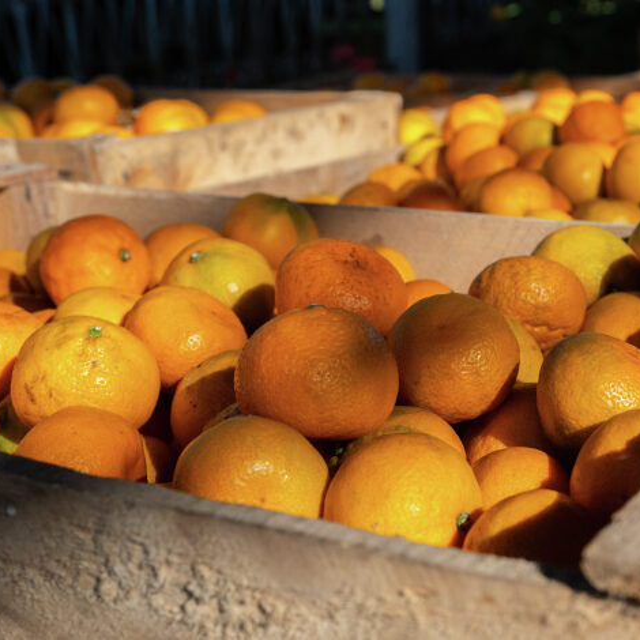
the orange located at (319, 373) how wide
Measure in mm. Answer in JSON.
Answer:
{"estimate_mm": 74}
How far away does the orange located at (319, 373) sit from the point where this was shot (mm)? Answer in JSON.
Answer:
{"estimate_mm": 683}
